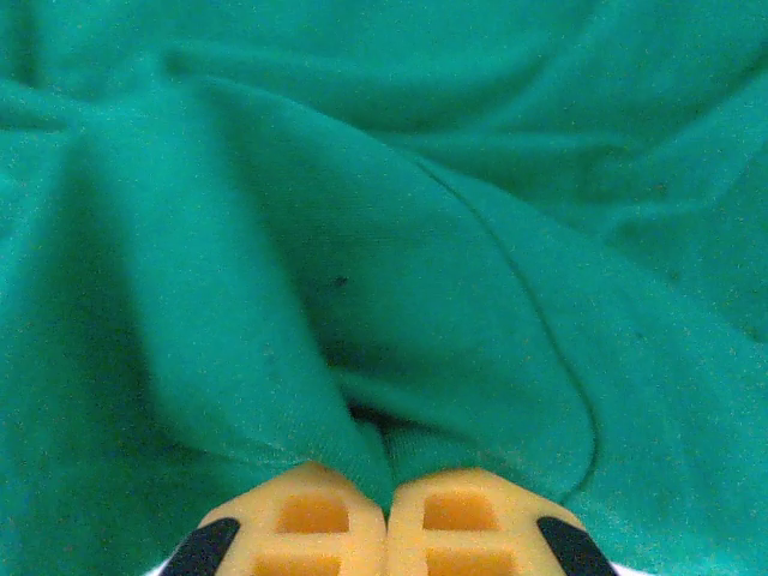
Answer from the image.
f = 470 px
### How far does the hand have to reach forward to get level with the t-shirt at x=420, y=239, in inches? Reply in plain English.
1.3 inches along the approach axis.

### Is the t-shirt at x=420, y=239 higher or lower than the gripper's aim point in the wrist camera, and by what distance, in inches? Reply in plain English.
1.4 inches up.

### Relative to the gripper, how far over to the left or right is the t-shirt at x=420, y=239, in inches? Reply in plain English.
It comes to 0.3 inches to the right.

